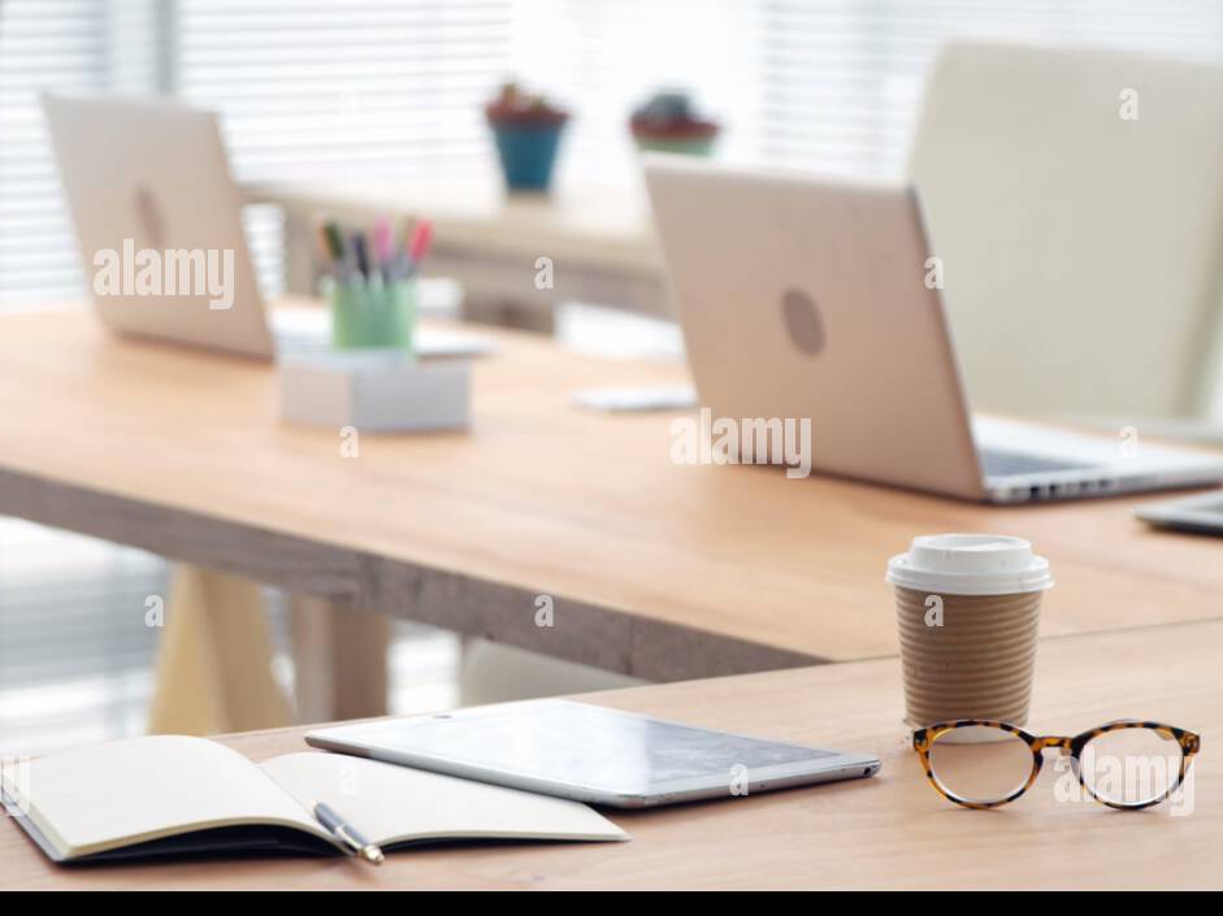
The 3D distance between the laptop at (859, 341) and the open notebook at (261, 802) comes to 0.90 m.
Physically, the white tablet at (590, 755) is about 0.26 m in length.
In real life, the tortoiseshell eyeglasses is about 0.12 m long.
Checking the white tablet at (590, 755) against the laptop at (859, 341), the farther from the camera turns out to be the laptop.
